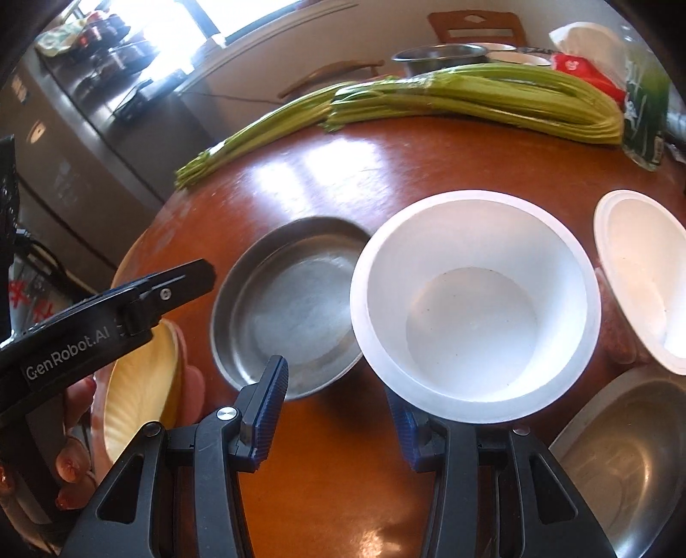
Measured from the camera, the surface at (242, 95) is 93.4 centimetres away.
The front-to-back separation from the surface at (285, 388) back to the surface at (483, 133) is 10.9 centimetres.
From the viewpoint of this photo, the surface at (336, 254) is 19.8 centimetres away.
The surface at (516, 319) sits 11.7 centimetres from the camera.
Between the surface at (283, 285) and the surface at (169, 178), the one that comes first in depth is the surface at (283, 285).
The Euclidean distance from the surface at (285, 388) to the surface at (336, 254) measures 11.7 centimetres.
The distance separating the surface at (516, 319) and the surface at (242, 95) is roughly 137.1 centimetres.
